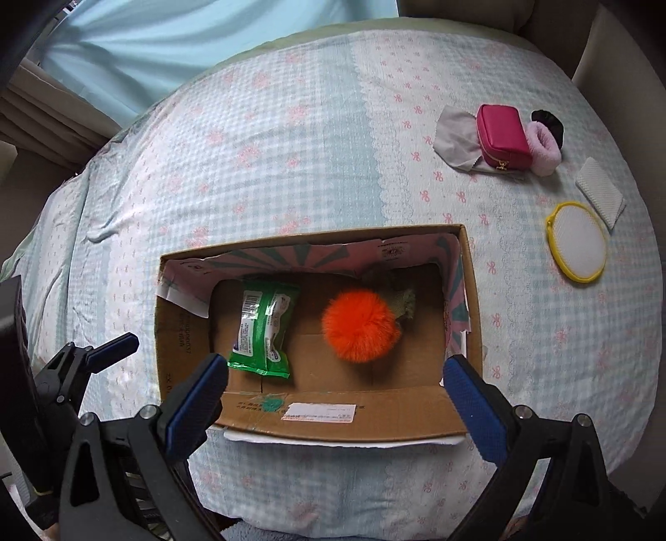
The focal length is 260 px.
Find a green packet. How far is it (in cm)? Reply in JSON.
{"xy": [269, 303], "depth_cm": 27.2}
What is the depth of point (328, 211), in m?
0.316
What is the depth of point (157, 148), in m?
0.442
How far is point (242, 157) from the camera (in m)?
0.363
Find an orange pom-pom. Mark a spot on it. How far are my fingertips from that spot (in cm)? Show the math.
Where the fingertips would meet: pixel (336, 355), depth ≈ 12.9 cm
Orange pom-pom: pixel (359, 326), depth ≈ 23.0 cm
Ahead = object depth - fingertip depth = 23.0 - 12.9 = 10.1 cm
Right of the fingertips ≈ 2.2 cm
Down from the fingertips ≈ 0.1 cm
Distance = √(ahead² + right² + down²) = √(10.1² + 2.2² + 0.1²) = 10.3 cm
